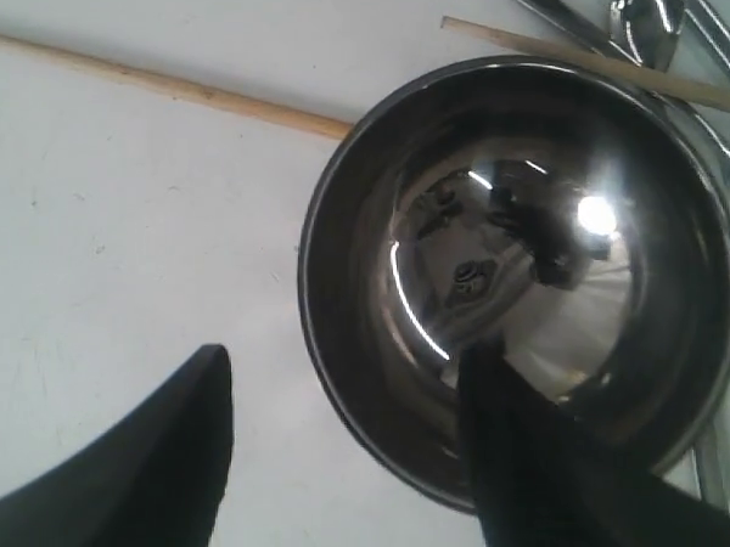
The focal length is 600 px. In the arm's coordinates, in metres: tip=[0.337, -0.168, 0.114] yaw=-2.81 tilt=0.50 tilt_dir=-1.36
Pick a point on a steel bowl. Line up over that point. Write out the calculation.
Steel bowl: pixel (515, 197)
Where the gripper would land: (334, 369)
Error right in the image ≈ 0.056 m
Error up in the image ≈ 0.050 m
Image right, in the arm's axes = (cos(yaw), sin(yaw)) = (cos(-2.81), sin(-2.81)) = (-0.946, -0.326)
Image up, in the arm's axes = (-sin(yaw), cos(yaw)) = (0.326, -0.946)
Move = error right · image right + error up · image up = 0.056 · (-0.946, -0.326) + 0.050 · (0.326, -0.946) = (-0.037, -0.066) m
Goal = tip + move = (0.337, -0.168) + (-0.037, -0.066) = (0.300, -0.234) m
Distance to move = √((-0.037)² + (-0.066)²) = 0.076 m
Lined up before moving (within 0.02 m)? 0.076 ≥ 0.02, so no
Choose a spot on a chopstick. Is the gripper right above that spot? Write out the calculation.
Chopstick: pixel (696, 91)
Where the gripper would land: (334, 369)
Error right in the image ≈ 0.140 m
Error up in the image ≈ 0.099 m
Image right, in the arm's axes = (cos(yaw), sin(yaw)) = (cos(-2.81), sin(-2.81)) = (-0.946, -0.326)
Image up, in the arm's axes = (-sin(yaw), cos(yaw)) = (0.326, -0.946)
Move = error right · image right + error up · image up = 0.140 · (-0.946, -0.326) + 0.099 · (0.326, -0.946) = (-0.100, -0.139) m
Goal = tip + move = (0.337, -0.168) + (-0.100, -0.139) = (0.237, -0.307) m
Distance to move = √((-0.100)² + (-0.139)²) = 0.171 m
Lined up (within 0.02 m)? 0.171 ≥ 0.02, so no
